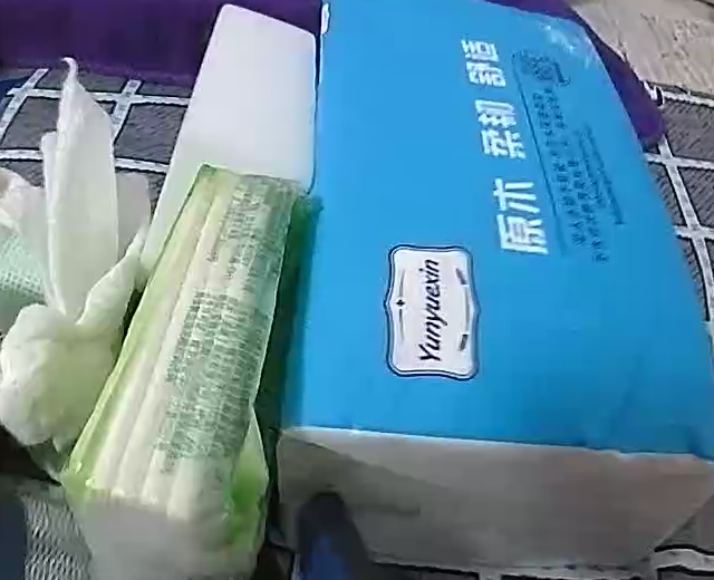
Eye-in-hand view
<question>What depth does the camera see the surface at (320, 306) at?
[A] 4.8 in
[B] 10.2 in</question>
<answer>[A]</answer>
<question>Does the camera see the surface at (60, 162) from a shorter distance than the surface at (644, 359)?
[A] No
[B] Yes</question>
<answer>[A]</answer>
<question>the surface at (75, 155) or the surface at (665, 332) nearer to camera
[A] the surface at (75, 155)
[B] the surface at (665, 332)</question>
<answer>[B]</answer>
